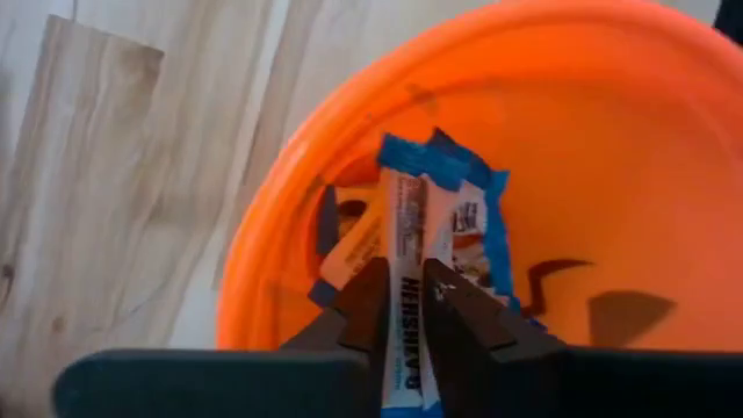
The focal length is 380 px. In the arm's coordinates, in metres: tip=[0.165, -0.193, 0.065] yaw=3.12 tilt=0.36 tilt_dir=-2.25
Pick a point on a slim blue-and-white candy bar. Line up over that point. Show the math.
Slim blue-and-white candy bar: at (405, 232)
Where the gripper would land: (358, 240)
Offset right in the picture ≈ -0.004 m
Offset up in the picture ≈ 0.015 m
Picture right, in the arm's axes = (cos(yaw), sin(yaw)) = (cos(3.12), sin(3.12)) = (-1.000, 0.022)
Picture up, in the arm's axes = (-sin(yaw), cos(yaw)) = (-0.022, -1.000)
Move = offset right × picture right + offset up × picture up = -0.004 × (-1.000, 0.022) + 0.015 × (-0.022, -1.000) = (0.004, -0.015) m
Target = tip + move = (0.165, -0.193) + (0.004, -0.015) = (0.169, -0.208) m
Length of the move = √(0.004² + (-0.015)²) = 0.016 m
Lined up to begin with (within 0.02 m)? 0.016 < 0.02, so yes
